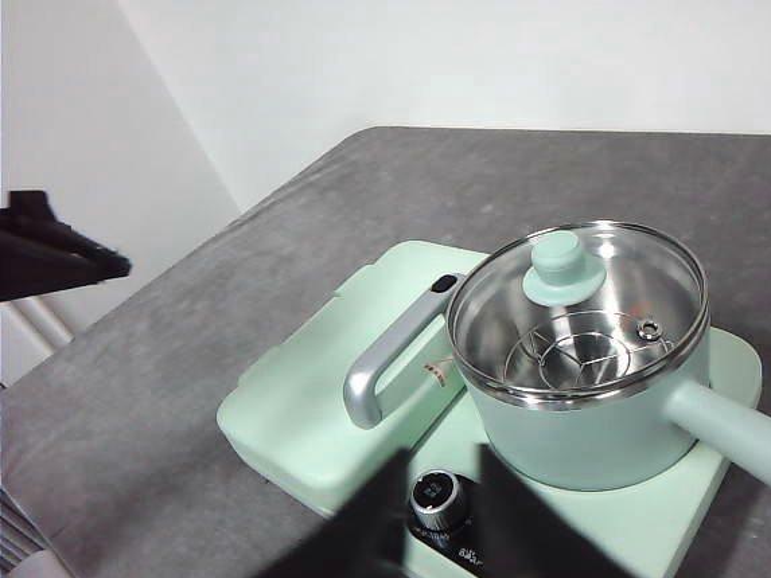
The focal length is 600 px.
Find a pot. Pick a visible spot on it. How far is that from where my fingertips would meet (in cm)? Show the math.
Where the fingertips would meet: at (446, 466), depth ≈ 12.3 cm
Pot: at (579, 325), depth ≈ 36.1 cm
Ahead = object depth - fingertip depth = 36.1 - 12.3 = 23.8 cm
Right of the fingertips ≈ 8.1 cm
Down from the fingertips ≈ -2.6 cm
Straight-line distance = sqrt(ahead^2 + right^2 + down^2) = sqrt(23.8^2 + 8.1^2 + (-2.6)^2) = 25.3 cm
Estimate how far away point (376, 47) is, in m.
0.986
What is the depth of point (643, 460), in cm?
35.4
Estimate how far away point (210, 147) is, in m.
1.541
